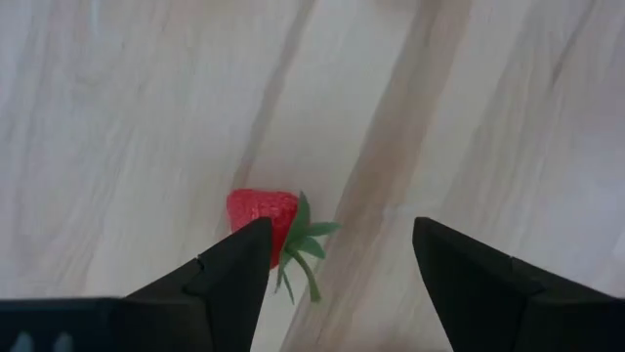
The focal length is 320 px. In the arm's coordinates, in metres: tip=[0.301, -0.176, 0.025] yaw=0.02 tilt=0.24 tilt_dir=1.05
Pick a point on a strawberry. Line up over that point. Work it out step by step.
Strawberry: pixel (252, 204)
Going straight down, the gripper lands at: (329, 211)
Gap right in the picture ≈ -0.033 m
Gap up in the picture ≈ 0.007 m
Picture right, in the arm's axes = (cos(yaw), sin(yaw)) = (cos(0.02), sin(0.02)) = (1.000, 0.020)
Picture up, in the arm's axes = (-sin(yaw), cos(yaw)) = (-0.020, 1.000)
Move = gap right * picture right + gap up * picture up = -0.033 * (1.000, 0.020) + 0.007 * (-0.020, 1.000) = (-0.033, 0.006) m
Goal = tip + move = (0.301, -0.176) + (-0.033, 0.006) = (0.268, -0.170) m
Distance to move = sqrt((-0.033)^2 + 0.006^2) = 0.034 m
Lined up already (within 0.02 m)? 0.034 >= 0.02, so no
